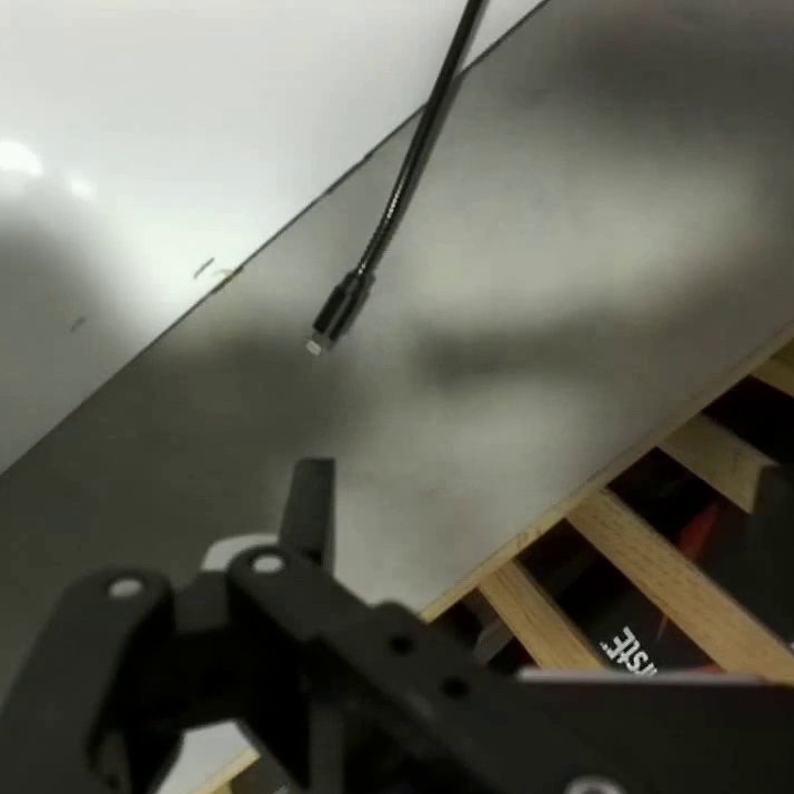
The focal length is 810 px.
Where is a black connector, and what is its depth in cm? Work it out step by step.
Location: (349, 295)
Edge pixels: (314, 355), (362, 274)
Apparent size = √((362 − 314)² + (355 − 274)²) = 94 px
Actual size ≈ 2.7 cm
Depth = focal length × actual size ÷ apparent size = 810 × 2.7 ÷ 94 = 23.3 cm
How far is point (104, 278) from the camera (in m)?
0.206
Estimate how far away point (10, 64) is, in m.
0.181
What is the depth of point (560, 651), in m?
0.386
